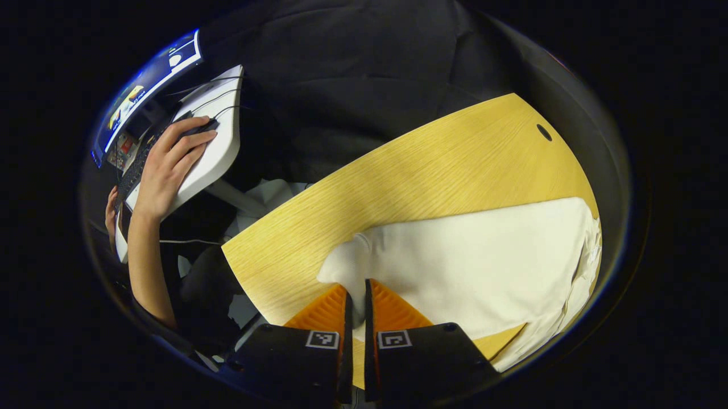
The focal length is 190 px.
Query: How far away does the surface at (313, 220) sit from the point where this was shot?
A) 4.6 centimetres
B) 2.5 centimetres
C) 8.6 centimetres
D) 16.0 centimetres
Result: D
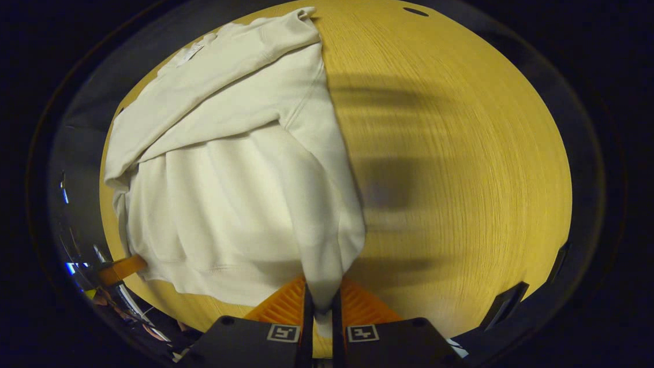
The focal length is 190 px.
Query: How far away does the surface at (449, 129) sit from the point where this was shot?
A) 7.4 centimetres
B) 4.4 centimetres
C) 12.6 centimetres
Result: C
